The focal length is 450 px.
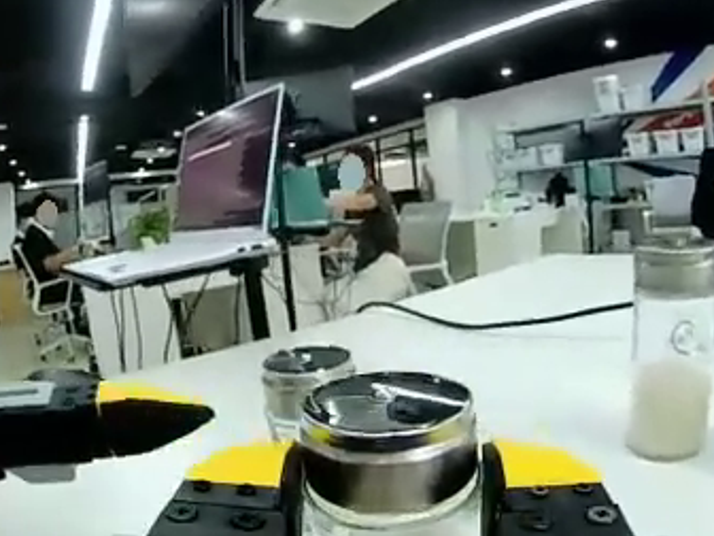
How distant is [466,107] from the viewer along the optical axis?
568.0 centimetres

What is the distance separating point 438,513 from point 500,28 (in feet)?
14.458

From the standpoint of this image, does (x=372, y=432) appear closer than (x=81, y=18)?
Yes

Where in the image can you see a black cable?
(570,315)

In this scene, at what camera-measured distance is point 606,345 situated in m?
0.398

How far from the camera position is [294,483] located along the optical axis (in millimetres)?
96

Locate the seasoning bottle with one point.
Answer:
[387, 526]

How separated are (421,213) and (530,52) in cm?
378.0

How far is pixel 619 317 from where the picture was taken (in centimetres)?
47.6

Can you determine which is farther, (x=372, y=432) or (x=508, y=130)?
(x=508, y=130)

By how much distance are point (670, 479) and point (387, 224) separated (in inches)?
85.60

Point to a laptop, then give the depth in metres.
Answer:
(228, 171), 0.718 metres

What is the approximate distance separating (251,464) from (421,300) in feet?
2.125

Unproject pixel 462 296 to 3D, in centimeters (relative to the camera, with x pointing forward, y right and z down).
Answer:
(72.3, 17.2, 4.8)

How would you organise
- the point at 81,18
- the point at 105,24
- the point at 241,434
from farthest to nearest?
the point at 81,18
the point at 105,24
the point at 241,434

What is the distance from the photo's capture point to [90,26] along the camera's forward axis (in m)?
2.684

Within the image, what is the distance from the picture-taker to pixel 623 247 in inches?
170.11

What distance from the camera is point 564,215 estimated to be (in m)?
3.789

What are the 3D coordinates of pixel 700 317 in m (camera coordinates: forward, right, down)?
(0.178, 0.173, 0.029)

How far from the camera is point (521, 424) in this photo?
0.924 feet
